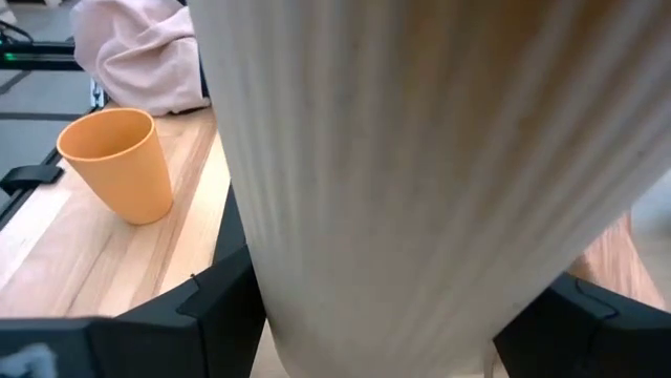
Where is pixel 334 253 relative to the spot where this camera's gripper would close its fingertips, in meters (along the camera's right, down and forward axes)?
(-0.011, -0.007, -0.047)

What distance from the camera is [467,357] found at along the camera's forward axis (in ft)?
0.27

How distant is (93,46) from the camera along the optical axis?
1.576ft

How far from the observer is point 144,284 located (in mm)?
312

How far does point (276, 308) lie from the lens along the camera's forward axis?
8.4 centimetres

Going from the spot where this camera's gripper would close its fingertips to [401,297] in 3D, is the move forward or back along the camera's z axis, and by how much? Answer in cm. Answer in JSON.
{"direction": "back", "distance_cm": 4.2}

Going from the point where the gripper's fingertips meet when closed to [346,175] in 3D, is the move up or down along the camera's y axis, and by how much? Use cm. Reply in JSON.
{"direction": "up", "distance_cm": 2.1}

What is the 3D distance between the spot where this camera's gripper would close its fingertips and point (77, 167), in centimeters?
29.6

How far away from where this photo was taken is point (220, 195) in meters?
0.39

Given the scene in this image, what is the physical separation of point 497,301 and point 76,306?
0.36 meters

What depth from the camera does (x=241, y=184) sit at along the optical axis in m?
0.07

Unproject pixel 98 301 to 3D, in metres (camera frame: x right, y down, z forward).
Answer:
(-0.213, 0.098, 0.299)

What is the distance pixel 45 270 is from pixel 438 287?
1.294 feet

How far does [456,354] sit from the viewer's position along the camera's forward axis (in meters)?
0.08

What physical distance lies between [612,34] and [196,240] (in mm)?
362

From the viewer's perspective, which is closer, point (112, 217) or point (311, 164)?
point (311, 164)

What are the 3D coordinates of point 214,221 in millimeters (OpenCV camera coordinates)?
(-132, 31, 366)

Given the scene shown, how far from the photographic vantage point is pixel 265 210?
65 mm

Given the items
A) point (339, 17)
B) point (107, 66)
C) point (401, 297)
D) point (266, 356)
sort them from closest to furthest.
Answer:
point (339, 17), point (401, 297), point (266, 356), point (107, 66)

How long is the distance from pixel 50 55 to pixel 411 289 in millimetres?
776

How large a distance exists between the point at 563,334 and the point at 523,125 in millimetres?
45

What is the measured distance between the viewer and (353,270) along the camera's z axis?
0.209 feet

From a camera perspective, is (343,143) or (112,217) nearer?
(343,143)

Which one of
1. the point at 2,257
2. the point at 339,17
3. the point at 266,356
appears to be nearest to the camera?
the point at 339,17

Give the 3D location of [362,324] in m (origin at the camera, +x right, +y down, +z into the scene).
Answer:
(0.006, 0.029, 0.074)

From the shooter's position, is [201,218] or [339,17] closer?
[339,17]

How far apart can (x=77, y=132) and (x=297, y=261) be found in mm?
342
